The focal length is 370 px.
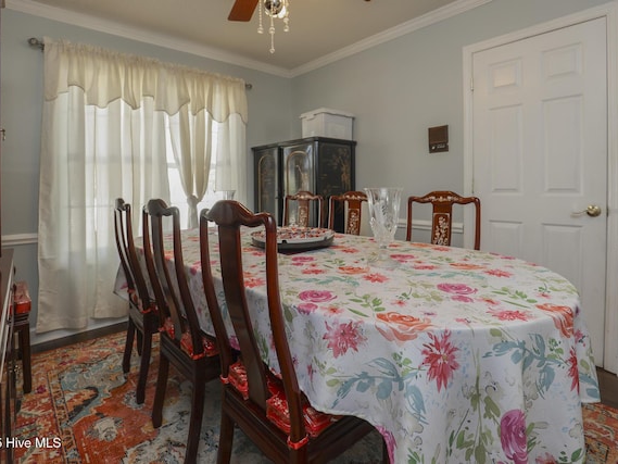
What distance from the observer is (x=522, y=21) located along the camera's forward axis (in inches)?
95.0

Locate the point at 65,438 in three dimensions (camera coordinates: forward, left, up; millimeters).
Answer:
(1617, 1068, -906)

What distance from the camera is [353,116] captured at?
3.54m

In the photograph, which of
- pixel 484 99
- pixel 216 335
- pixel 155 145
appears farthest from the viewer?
pixel 155 145

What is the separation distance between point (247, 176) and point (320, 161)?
39.0 inches

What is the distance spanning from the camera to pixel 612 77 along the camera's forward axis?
2076mm

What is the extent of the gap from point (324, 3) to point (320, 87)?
3.92 ft

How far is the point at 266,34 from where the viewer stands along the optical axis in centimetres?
321

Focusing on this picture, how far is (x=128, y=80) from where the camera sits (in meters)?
3.00

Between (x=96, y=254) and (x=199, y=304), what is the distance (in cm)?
198

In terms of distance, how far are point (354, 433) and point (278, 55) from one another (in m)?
3.60

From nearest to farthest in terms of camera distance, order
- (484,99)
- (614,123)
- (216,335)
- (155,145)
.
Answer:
(216,335)
(614,123)
(484,99)
(155,145)

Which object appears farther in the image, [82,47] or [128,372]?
[82,47]

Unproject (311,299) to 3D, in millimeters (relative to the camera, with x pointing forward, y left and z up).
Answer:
(980, -6, -180)

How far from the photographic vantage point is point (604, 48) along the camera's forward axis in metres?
2.10

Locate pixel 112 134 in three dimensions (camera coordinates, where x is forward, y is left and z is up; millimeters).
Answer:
(2954, 1577, 784)

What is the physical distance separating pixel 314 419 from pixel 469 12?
293 cm

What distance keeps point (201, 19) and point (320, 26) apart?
964 mm

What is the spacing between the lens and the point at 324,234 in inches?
75.2

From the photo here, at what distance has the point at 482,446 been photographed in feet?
2.56

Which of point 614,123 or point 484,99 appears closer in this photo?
point 614,123

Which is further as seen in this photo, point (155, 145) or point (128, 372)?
point (155, 145)

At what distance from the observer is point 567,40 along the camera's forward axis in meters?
2.24
